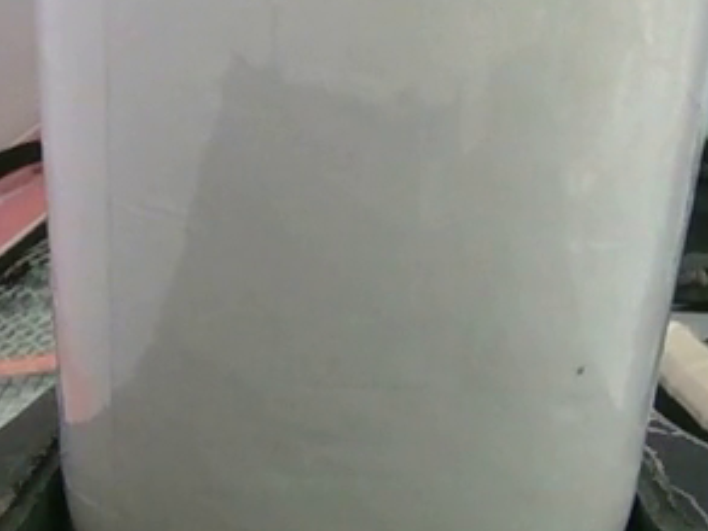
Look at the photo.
**Question:** What's the spatial distance between the spot at (x=453, y=95) and the spot at (x=677, y=343)?
(A) 186 mm (B) 406 mm
**Answer:** (B) 406 mm

**Question:** Quick one: depth of the spot at (x=605, y=517)?
(A) 152 mm (B) 36 mm (C) 94 mm (D) 58 mm
**Answer:** (C) 94 mm

**Question:** what is distance of the spot at (x=677, y=343) to the camera
(A) 311 mm (B) 450 mm (C) 650 mm (D) 938 mm
**Answer:** (B) 450 mm

**Question:** Measure the straight-line distance from the spot at (x=223, y=223) to the spot at (x=440, y=30).
(A) 10 mm (B) 21 mm (C) 5 mm
**Answer:** (B) 21 mm

**Question:** please estimate depth for the spot at (x=445, y=85)
(A) 24 mm (B) 69 mm (C) 41 mm
**Answer:** (B) 69 mm

**Question:** Along the viewing direction, how far away is the spot at (x=223, y=223)?
(A) 75 mm (B) 112 mm
**Answer:** (A) 75 mm

